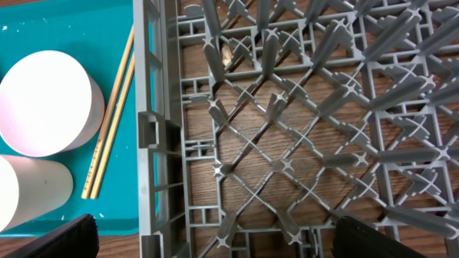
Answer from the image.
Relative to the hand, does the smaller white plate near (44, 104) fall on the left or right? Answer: left
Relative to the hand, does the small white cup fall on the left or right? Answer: left
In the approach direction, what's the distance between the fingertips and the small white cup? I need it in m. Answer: 0.109
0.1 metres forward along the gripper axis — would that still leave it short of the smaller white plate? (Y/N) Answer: Y
